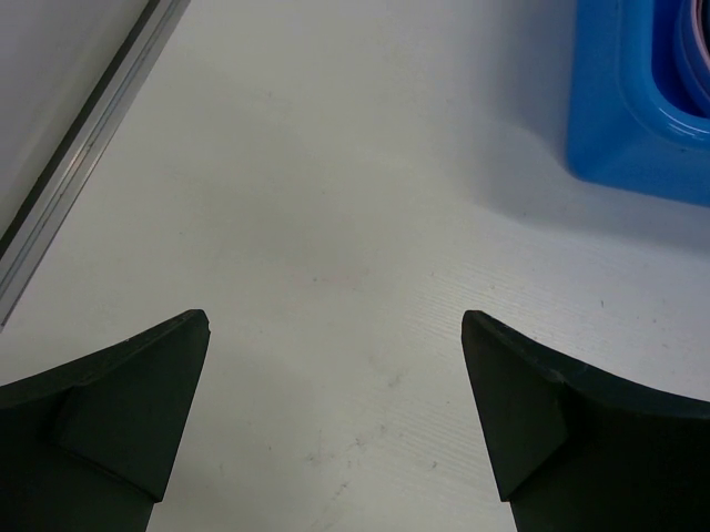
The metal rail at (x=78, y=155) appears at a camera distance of 367 millimeters.
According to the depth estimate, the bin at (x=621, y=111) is 266 millimeters from the camera.
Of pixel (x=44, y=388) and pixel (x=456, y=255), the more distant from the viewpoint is pixel (x=456, y=255).
